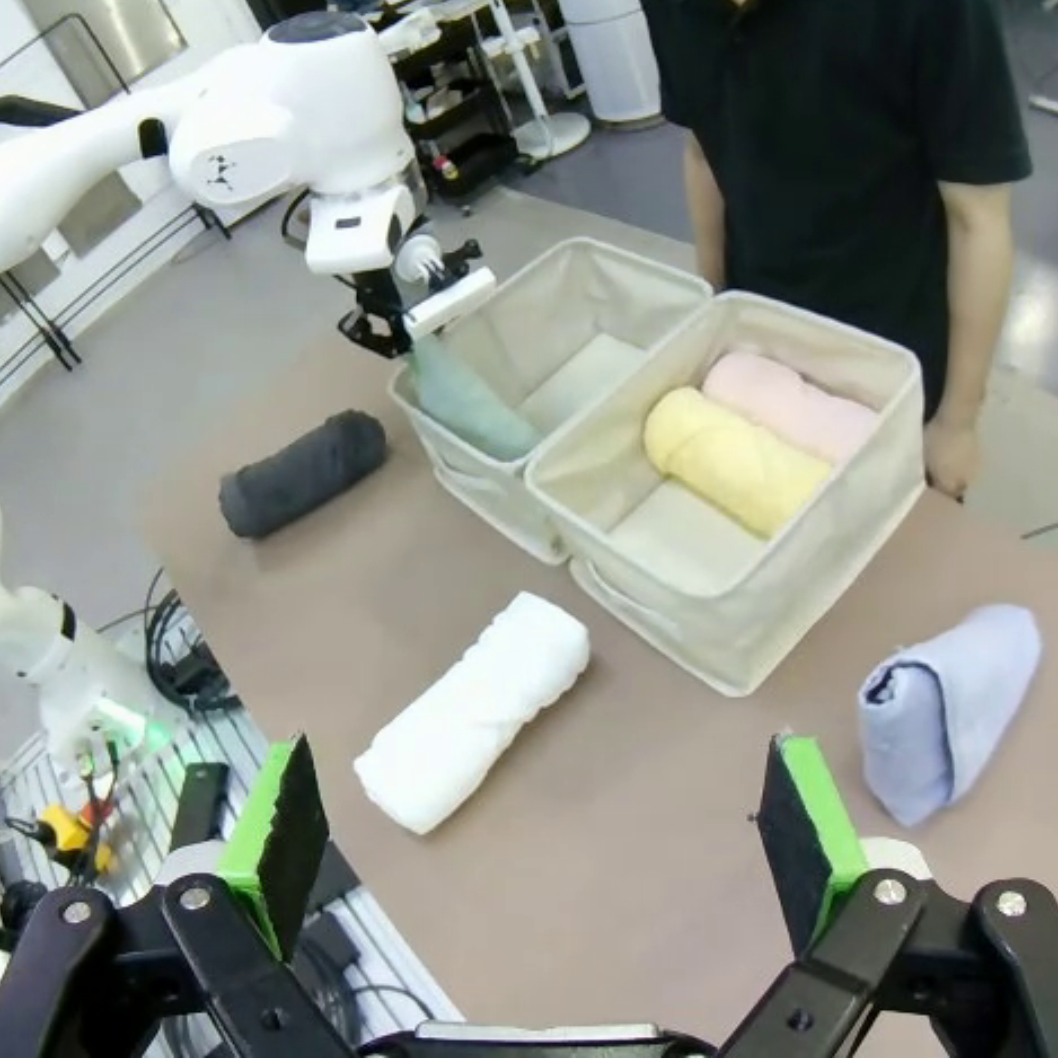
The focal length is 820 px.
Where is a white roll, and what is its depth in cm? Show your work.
Pixel: (429, 759)
Edge pixels: (381, 807), (571, 617)
Size in pixels = √((571 − 381)² + (807 − 617)²) = 269 px
True size ≈ 21.3 cm
Distance from the camera = focal length × true size / size in pixels = 820 × 21.3 / 269 = 64.9 cm
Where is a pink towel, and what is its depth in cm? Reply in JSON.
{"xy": [756, 386], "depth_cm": 71.9}
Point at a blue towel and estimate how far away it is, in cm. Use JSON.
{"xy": [941, 702], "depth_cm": 43.5}
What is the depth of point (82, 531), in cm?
276.1
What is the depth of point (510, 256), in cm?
280.2
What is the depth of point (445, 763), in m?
0.62
